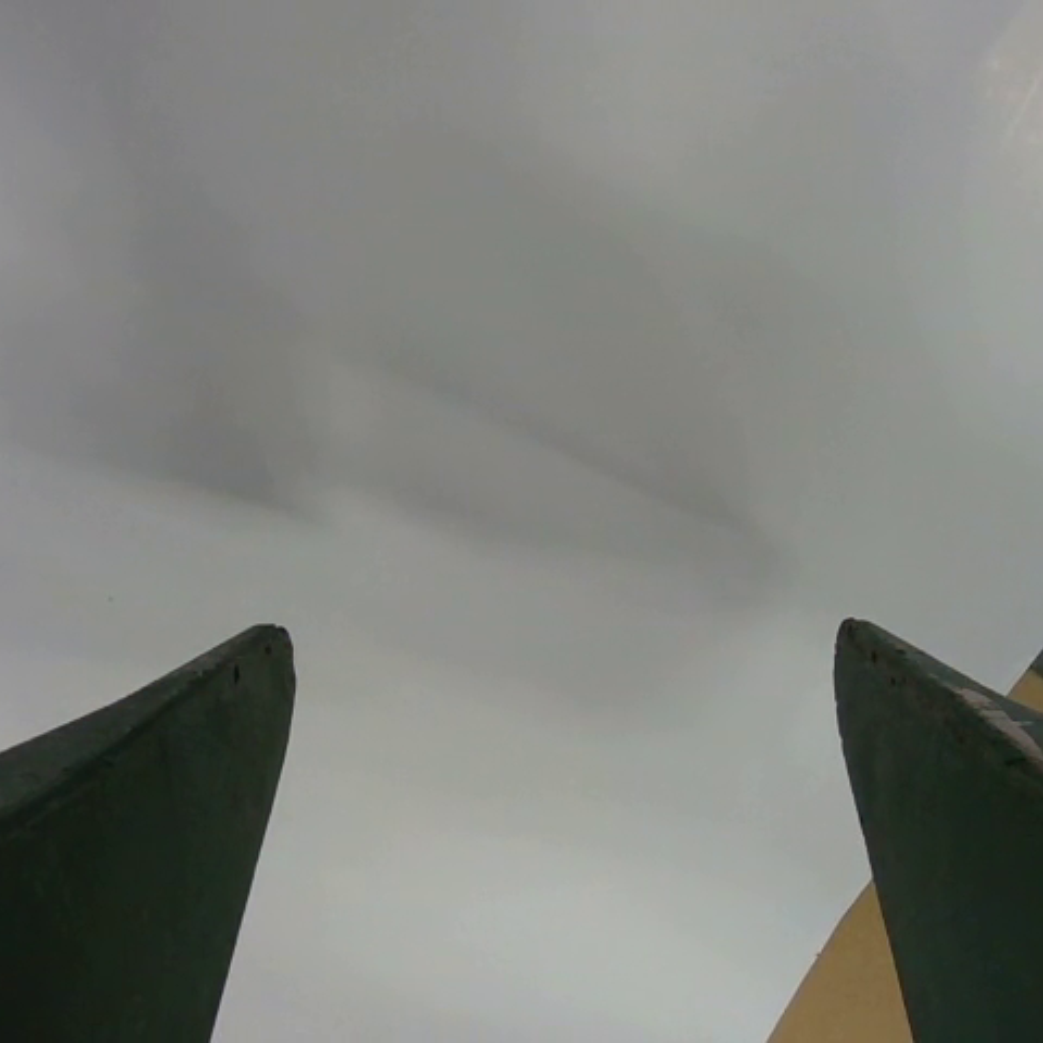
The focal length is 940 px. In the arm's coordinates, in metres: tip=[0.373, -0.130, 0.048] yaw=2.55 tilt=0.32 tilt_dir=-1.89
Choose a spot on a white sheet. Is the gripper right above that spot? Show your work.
White sheet: pixel (505, 327)
Going straight down, the gripper lands at: (576, 521)
Gap right in the image ≈ -0.012 m
Gap up in the image ≈ 0.039 m
Image right, in the arm's axes = (cos(yaw), sin(yaw)) = (cos(2.55), sin(2.55)) = (-0.830, 0.558)
Image up, in the arm's axes = (-sin(yaw), cos(yaw)) = (-0.558, -0.830)
Move = gap right × image right + gap up × image up = -0.012 × (-0.830, 0.558) + 0.039 × (-0.558, -0.830) = (-0.012, -0.039) m
Goal = tip + move = (0.373, -0.130) + (-0.012, -0.039) = (0.361, -0.169) m
Distance to move = √((-0.012)² + (-0.039)²) = 0.041 m
Lined up (within 0.02 m)? 0.041 ≥ 0.02, so no
